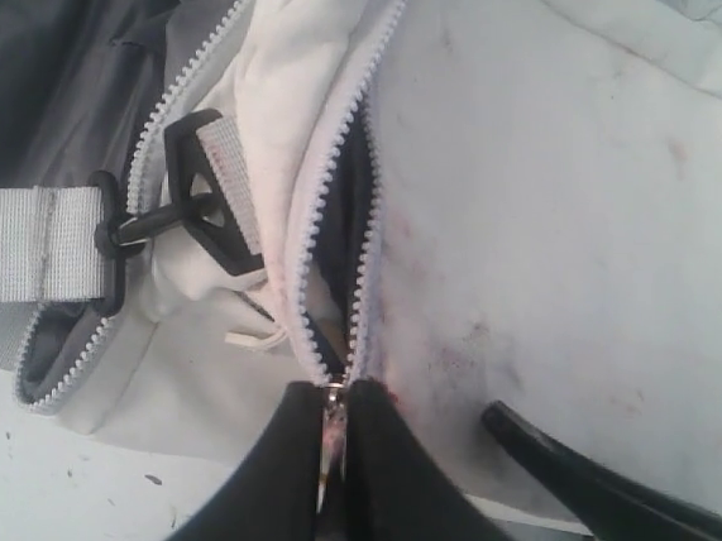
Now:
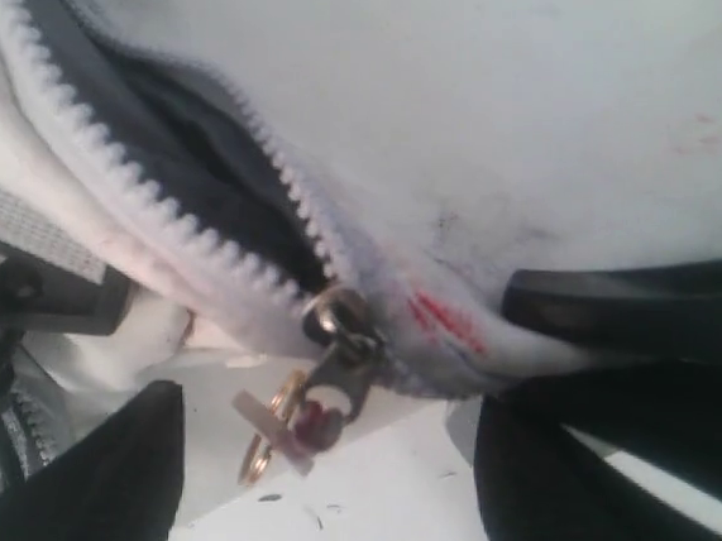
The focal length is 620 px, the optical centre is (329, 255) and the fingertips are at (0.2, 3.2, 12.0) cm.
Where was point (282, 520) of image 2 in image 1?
[144, 501]
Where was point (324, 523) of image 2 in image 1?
[175, 526]
